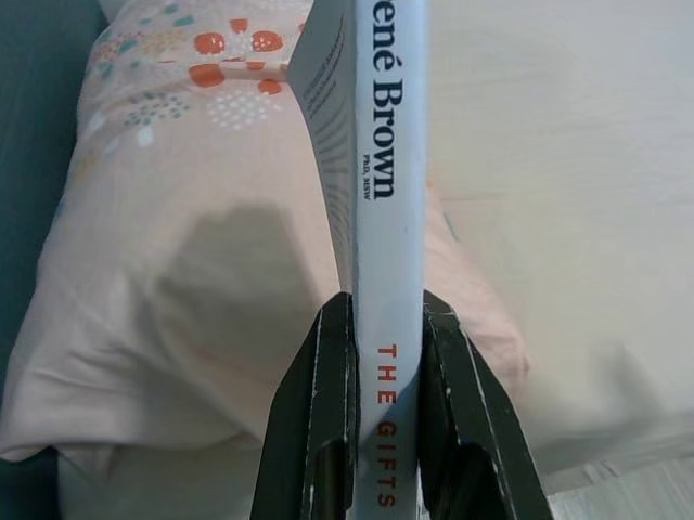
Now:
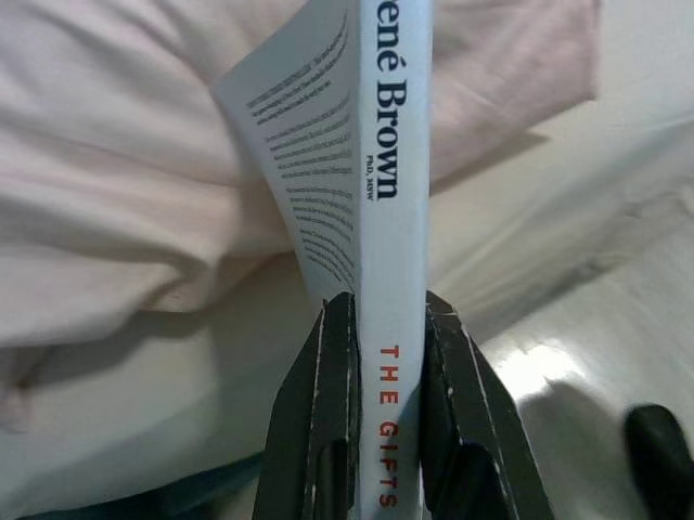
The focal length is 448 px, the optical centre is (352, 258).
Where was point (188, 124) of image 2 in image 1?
hidden
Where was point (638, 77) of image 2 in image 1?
[583, 410]
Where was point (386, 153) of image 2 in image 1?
moved
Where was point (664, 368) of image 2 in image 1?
out of view
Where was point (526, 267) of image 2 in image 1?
hidden
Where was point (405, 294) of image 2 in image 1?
moved
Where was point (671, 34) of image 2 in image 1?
[614, 388]
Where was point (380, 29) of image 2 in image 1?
moved
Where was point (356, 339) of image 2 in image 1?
on the gripper
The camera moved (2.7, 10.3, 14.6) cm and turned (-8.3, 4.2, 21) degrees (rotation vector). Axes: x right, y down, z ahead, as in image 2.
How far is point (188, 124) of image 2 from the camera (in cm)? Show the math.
In image 1: hidden, so can't triangulate
Estimated depth ~ 18.6 cm
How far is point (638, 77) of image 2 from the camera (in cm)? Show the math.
In image 1: (583, 410)
Lens distortion: small
Corrected for the turn = (583, 410) rotated by (8.3, -4.2, -21) degrees = (564, 258)
Shift in y = 258 - 77 = 181 px
Pixels from centre = 258 - 258 = 0 px
Depth = (focal length * move down - pixels from centre * move ahead) / shift = (448 * 10.3 - 0 * 14.6) / 181 = (4614.4 - 0) / 181 = 4614.4 / 181 = 25.5 cm
